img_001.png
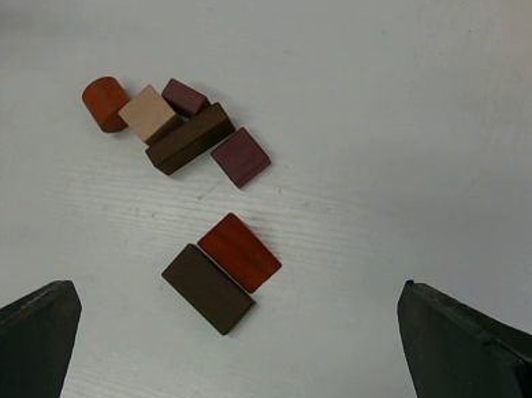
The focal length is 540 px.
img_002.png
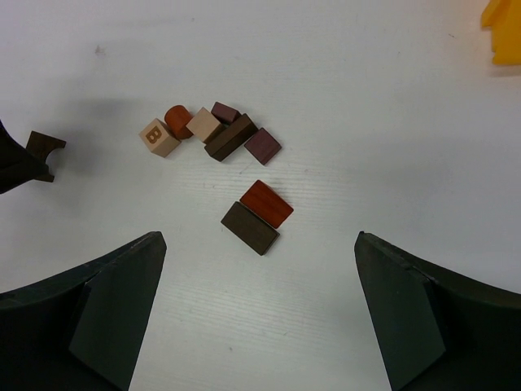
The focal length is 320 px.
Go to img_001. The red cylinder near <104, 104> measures 28 millimetres across.
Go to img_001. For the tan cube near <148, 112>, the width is 30 millimetres.
